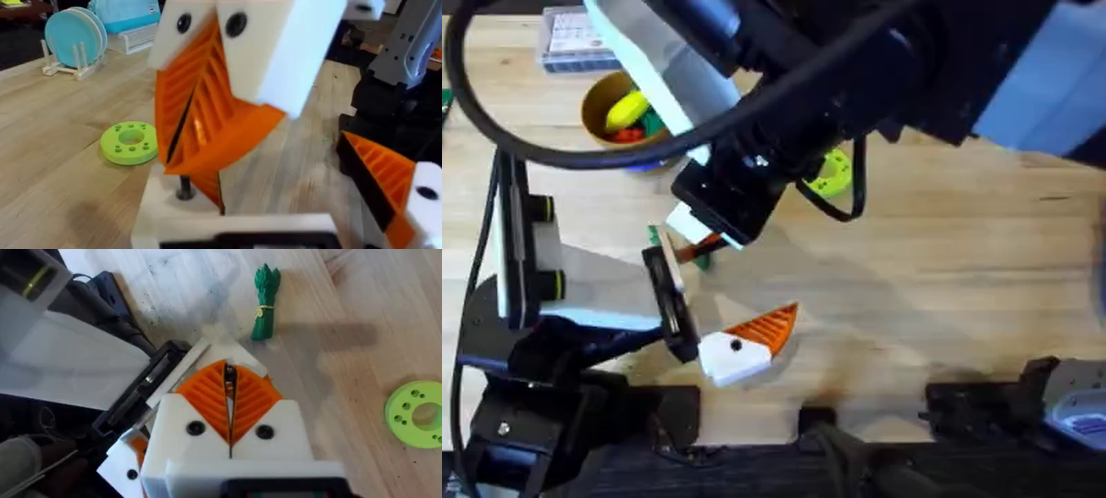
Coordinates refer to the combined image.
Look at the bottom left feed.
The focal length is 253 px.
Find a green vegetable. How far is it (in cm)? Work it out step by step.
Position in the image: (265, 300)
Edge pixels: (263, 339), (268, 265)
Apparent size = sqrt((268 - 263)^2 + (339 - 265)^2) = 74 px
Physical size: about 9.8 cm
Distance = focal length * physical size / apparent size = 253 * 9.8 / 74 = 33.5 cm
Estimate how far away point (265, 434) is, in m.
0.121
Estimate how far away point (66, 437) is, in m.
1.379
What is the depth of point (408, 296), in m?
0.327
